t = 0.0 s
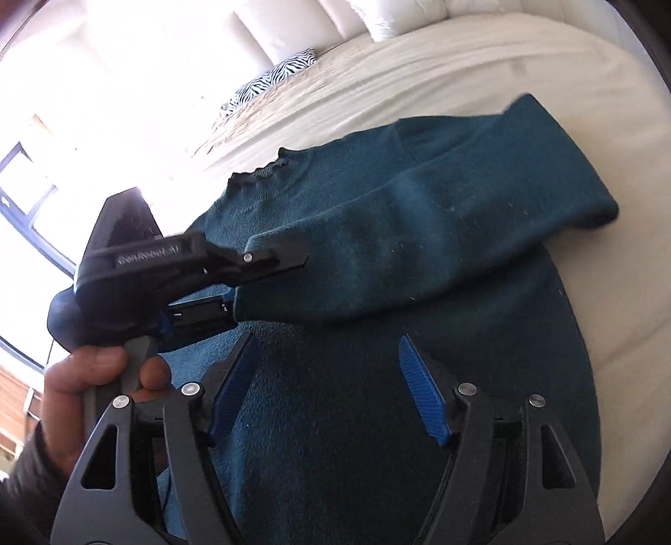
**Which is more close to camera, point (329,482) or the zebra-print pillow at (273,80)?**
Point (329,482)

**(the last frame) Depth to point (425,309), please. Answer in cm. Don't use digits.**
Fifteen centimetres

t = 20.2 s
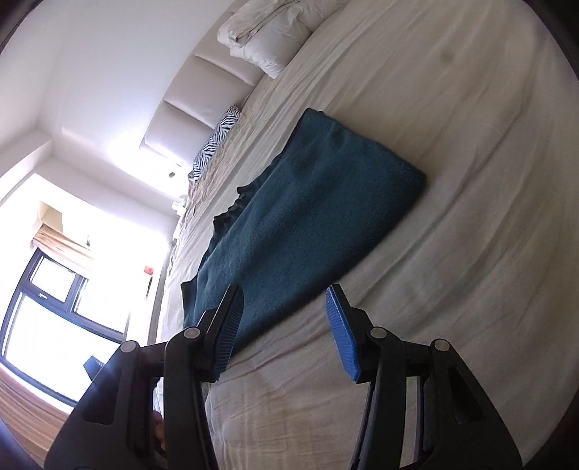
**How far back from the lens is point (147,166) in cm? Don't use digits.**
One hundred eighty-six centimetres

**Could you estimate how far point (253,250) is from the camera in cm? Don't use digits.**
Thirty centimetres

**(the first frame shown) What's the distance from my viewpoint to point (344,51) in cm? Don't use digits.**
Eighty-nine centimetres

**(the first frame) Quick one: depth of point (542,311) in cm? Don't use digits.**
Eleven centimetres

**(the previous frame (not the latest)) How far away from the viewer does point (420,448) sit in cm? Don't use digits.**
Eleven centimetres

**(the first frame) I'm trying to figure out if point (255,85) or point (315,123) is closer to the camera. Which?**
Point (315,123)

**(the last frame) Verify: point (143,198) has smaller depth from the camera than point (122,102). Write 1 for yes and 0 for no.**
0

